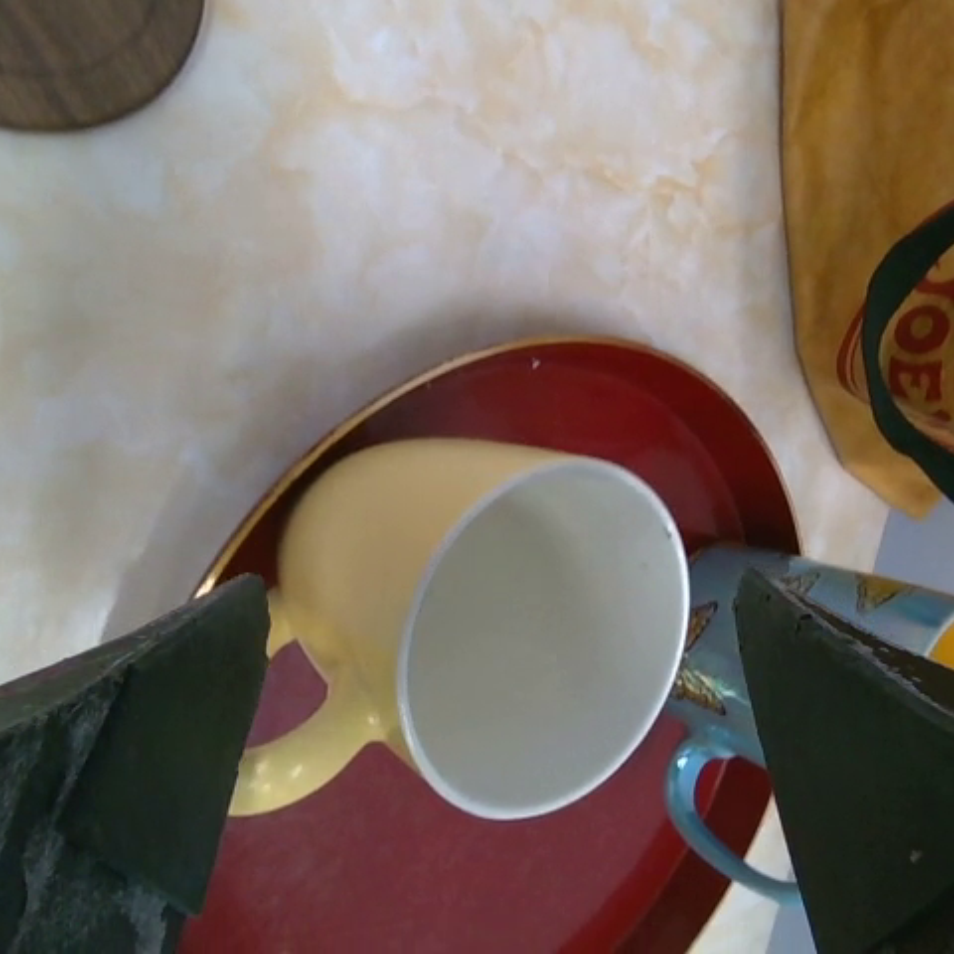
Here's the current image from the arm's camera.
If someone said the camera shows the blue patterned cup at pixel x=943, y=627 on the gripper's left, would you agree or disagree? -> Disagree.
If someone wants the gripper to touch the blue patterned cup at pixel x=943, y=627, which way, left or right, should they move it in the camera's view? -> Right.
